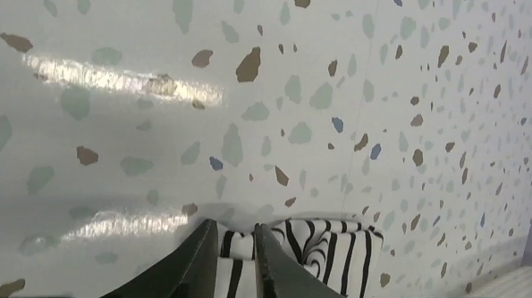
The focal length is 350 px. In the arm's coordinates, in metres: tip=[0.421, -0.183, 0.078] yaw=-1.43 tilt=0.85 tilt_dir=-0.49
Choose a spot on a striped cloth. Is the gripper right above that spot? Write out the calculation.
Striped cloth: pixel (339, 252)
Where the gripper would land: (175, 194)
Offset right in the picture ≈ 0.122 m
Offset up in the picture ≈ -0.058 m
Picture right, in the arm's axes = (cos(yaw), sin(yaw)) = (cos(-1.43), sin(-1.43)) = (0.140, -0.990)
Picture up, in the arm's axes = (-sin(yaw), cos(yaw)) = (0.990, 0.140)
Move = offset right × picture right + offset up × picture up = 0.122 × (0.140, -0.990) + (-0.058) × (0.990, 0.140) = (-0.040, -0.129) m
Goal = tip + move = (0.421, -0.183) + (-0.040, -0.129) = (0.381, -0.312) m
Distance to move = √((-0.040)² + (-0.129)²) = 0.135 m
Lined up (within 0.02 m)? 0.135 ≥ 0.02, so no
